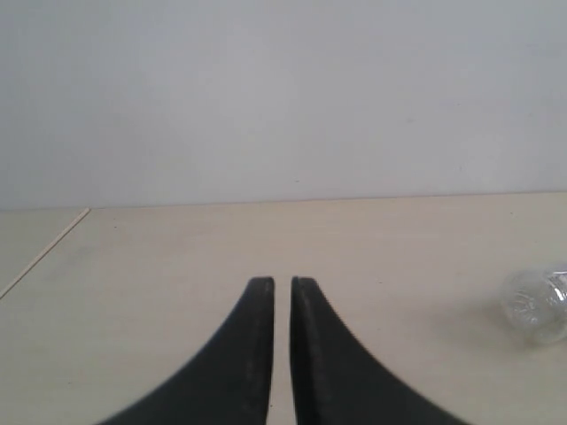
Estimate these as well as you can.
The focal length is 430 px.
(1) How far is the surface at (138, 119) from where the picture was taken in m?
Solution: 0.678 meters
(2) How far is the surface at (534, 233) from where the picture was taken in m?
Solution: 0.551 meters
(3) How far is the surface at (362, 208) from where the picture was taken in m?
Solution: 0.658 meters
